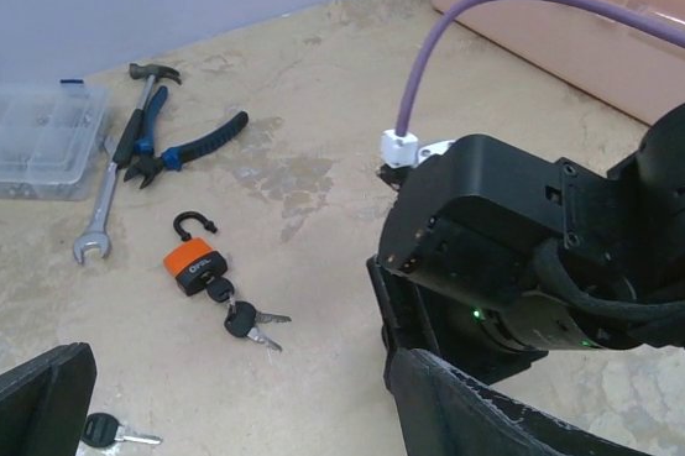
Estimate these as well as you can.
Sorting by position in the frame with the highest in the image listed first, which of the orange padlock or the key at (103, 430) comes first?
Answer:
the orange padlock
If the gripper was sweeping rightward in the camera view to line up with the orange padlock and stopped now, which describes its error, overshot or stopped short?
Answer:
overshot
